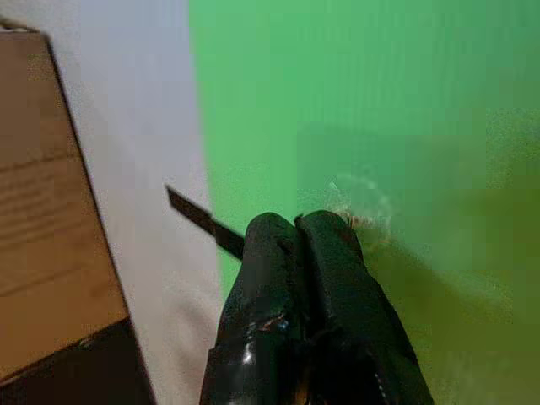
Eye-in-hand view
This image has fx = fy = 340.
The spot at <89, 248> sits 0.48 metres from the camera.
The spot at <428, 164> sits 0.09 metres from the camera.
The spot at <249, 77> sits 0.14 metres from the camera.
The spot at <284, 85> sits 0.12 metres from the camera.
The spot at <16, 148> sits 0.40 metres from the camera.
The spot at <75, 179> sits 0.45 metres from the camera.
